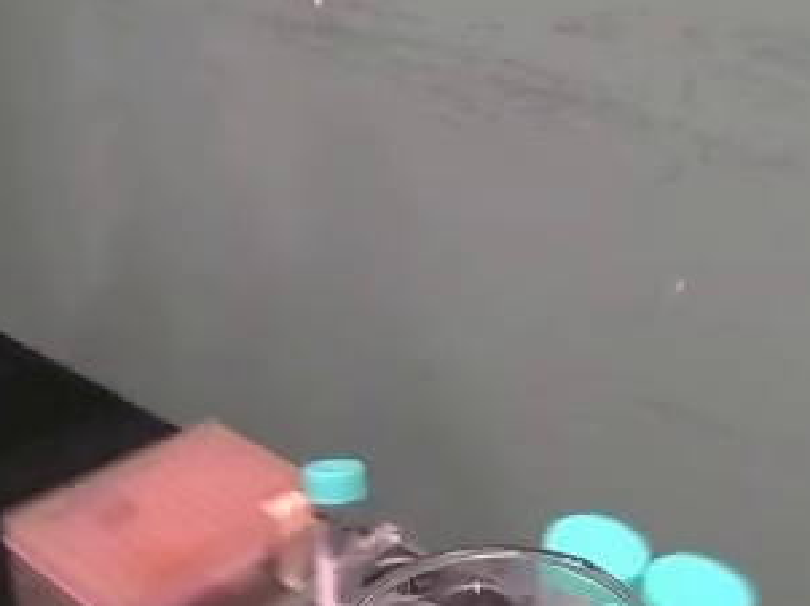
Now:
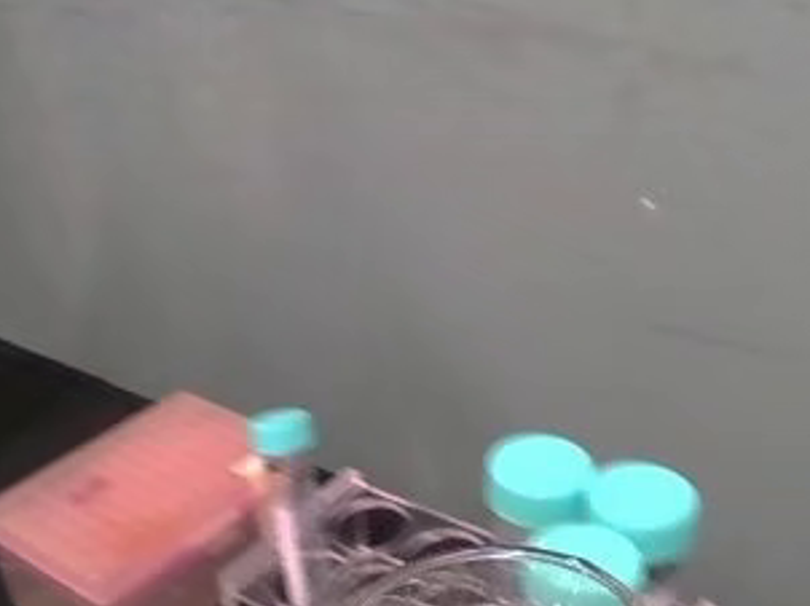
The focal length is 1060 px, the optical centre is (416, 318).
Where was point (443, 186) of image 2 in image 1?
[473, 243]
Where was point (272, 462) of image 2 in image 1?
[320, 510]
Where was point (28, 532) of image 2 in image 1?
[51, 548]
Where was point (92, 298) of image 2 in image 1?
[95, 308]
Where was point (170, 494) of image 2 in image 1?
[197, 526]
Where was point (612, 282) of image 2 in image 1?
[631, 359]
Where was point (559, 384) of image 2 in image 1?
[563, 452]
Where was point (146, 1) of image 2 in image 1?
[197, 23]
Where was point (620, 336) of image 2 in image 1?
[632, 413]
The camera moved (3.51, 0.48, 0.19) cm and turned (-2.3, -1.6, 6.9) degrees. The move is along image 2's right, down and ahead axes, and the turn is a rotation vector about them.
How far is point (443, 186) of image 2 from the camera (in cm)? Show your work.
Same point in image 1: (473, 243)
Lens distortion: small
Without the rotation = (473, 243) rotated by (2.3, 1.6, -6.9) degrees = (491, 192)
Shift in x = 491 - 443 = 48 px
Pixels from centre = 491 - 416 = 75 px
Depth = (focal length · move right - pixels from centre · move ahead) / shift = (1060 · 3.51 - 75 · 0.19) / 48 = (3720.6 - 14.25) / 48 = 3706.35 / 48 = 77.2 cm
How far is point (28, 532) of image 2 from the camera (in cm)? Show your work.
Same point in image 1: (51, 548)
Lens distortion: small
Without the rotation = (51, 548) rotated by (2.3, 1.6, -6.9) degrees = (114, 542)
Shift in x = 114 - 28 = 86 px
Pixels from centre = 114 - 416 = -302 px
Depth = (focal length · move right - pixels from centre · move ahead) / shift = (1060 · 3.51 - (-302) · 0.19) / 86 = (3720.6 - (-57.38)) / 86 = 3777.98 / 86 = 43.9 cm
